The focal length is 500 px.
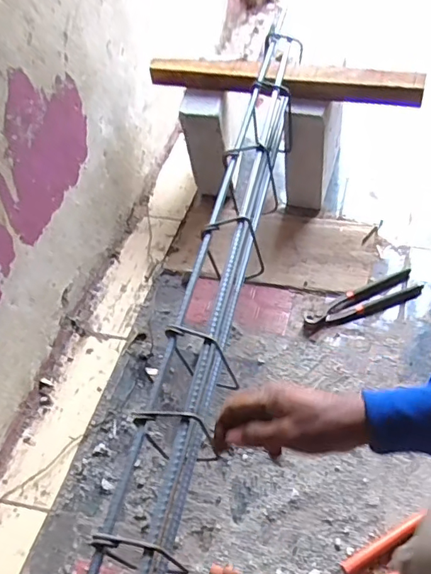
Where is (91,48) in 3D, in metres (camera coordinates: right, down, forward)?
(-0.199, -0.388, 0.945)

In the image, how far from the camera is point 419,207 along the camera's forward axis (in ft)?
3.683

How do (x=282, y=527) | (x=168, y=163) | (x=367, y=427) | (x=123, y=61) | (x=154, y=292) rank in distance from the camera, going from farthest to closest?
1. (x=168, y=163)
2. (x=123, y=61)
3. (x=154, y=292)
4. (x=282, y=527)
5. (x=367, y=427)

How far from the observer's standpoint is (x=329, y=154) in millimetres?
1081

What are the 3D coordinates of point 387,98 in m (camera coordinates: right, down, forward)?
(0.309, -0.324, 0.912)

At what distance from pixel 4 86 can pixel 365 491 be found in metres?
0.726

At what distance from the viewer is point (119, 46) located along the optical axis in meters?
1.031

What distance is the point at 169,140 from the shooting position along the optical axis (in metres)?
1.290

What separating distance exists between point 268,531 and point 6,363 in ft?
1.505

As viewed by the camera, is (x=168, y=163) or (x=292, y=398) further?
(x=168, y=163)

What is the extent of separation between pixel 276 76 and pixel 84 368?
61.2 centimetres

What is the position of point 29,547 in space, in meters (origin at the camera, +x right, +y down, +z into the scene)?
(-0.255, 0.363, 0.669)

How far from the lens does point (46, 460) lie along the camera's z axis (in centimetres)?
75.0

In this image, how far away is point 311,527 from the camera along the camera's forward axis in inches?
24.33

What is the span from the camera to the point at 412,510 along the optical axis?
612 millimetres

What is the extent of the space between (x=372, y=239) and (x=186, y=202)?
0.423 meters

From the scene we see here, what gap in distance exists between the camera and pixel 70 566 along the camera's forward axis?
2.094 feet

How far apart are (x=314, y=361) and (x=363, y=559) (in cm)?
31.9

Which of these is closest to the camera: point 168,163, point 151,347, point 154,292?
point 151,347

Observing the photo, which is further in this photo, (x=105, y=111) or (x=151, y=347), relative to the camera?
(x=105, y=111)

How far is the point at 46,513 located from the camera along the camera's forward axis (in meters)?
0.697

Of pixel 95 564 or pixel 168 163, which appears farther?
pixel 168 163

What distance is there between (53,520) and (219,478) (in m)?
0.241
